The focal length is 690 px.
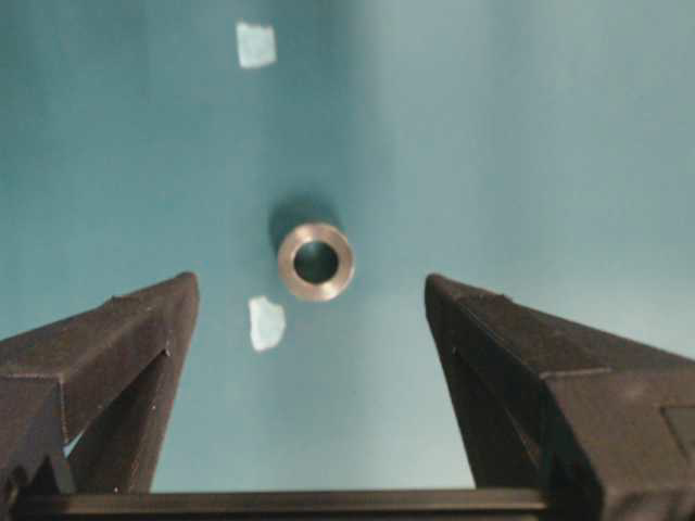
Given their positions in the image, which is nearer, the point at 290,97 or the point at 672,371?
the point at 672,371

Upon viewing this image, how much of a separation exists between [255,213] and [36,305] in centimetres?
7.7

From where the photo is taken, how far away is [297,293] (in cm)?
21.8

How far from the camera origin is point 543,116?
0.222 meters

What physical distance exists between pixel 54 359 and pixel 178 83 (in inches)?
5.72

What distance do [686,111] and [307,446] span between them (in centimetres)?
16.6

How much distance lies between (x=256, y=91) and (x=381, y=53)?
41 mm

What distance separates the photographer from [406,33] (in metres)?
0.218

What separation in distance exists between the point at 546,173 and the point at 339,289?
0.254 ft

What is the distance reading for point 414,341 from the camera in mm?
228

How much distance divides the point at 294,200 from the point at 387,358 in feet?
0.198

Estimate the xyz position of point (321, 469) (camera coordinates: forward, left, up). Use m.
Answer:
(0.232, 0.004, -0.072)

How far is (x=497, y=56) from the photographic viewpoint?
0.220 metres

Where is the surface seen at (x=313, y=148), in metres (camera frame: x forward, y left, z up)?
(0.221, 0.007, 0.034)

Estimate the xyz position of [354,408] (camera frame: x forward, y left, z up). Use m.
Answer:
(0.230, -0.007, -0.051)

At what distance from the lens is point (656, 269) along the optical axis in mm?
229

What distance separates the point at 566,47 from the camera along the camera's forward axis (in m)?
0.220

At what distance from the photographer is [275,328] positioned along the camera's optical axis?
0.743 ft

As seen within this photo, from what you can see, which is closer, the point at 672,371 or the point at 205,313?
the point at 672,371

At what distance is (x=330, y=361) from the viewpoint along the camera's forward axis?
0.228 meters
